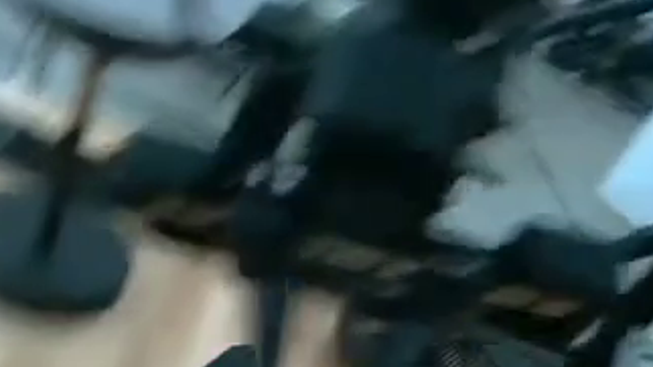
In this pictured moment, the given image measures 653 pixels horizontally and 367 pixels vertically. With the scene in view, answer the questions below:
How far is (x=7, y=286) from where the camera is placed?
55.2cm

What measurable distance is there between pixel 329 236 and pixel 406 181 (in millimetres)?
32

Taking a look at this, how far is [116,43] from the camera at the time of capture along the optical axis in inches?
18.55

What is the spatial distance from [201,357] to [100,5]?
33.3 centimetres

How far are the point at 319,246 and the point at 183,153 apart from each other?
6.4 centimetres

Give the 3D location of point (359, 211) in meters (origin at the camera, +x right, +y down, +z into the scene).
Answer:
(0.011, 0.010, 0.225)

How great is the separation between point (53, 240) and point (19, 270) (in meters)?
0.043

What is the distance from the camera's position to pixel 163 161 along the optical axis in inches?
9.56

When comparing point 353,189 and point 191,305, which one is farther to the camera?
point 191,305

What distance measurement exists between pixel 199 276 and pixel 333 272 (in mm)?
502

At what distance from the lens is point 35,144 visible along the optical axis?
0.748m

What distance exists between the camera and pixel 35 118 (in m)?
0.798

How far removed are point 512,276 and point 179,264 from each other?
1.741 ft

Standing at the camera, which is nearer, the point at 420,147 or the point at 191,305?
the point at 420,147

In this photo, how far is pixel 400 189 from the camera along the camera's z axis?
223 millimetres

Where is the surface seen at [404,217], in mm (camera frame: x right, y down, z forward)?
(27, 12, 227)

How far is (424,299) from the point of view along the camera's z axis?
0.771 feet

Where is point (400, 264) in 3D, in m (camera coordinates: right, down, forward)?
(0.026, 0.029, 0.231)

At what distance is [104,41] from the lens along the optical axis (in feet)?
1.539

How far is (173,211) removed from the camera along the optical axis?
9.65 inches
